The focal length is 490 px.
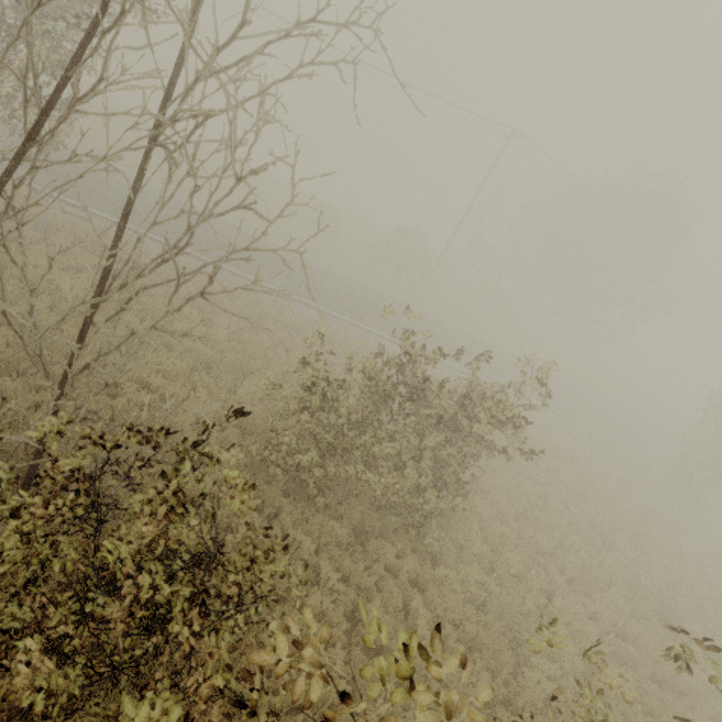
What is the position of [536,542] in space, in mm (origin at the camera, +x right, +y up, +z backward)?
(4753, -4949, -14215)

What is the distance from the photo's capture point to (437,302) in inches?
1294

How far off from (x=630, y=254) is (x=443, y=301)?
1459 centimetres

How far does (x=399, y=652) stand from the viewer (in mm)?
1970

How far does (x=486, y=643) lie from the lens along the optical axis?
979 centimetres

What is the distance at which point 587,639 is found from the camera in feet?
38.0

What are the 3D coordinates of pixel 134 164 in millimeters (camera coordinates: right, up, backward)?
(-12773, 11061, -25613)

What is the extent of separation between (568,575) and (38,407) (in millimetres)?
13412

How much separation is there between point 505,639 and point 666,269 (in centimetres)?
3404

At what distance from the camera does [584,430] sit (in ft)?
86.3

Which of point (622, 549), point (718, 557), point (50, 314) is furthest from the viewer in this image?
point (718, 557)

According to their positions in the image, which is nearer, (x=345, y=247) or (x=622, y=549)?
(x=622, y=549)

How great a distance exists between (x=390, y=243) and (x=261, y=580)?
110 feet

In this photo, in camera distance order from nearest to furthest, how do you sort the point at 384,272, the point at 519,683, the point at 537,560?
the point at 519,683
the point at 537,560
the point at 384,272

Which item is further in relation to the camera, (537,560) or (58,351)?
(537,560)

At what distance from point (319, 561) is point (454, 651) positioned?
9.67 ft

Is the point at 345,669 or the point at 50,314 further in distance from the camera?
the point at 50,314

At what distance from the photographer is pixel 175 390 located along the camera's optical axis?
11.0m

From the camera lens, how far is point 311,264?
26.3 m

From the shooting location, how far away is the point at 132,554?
3.53 meters

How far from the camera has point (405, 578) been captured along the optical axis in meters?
10.2
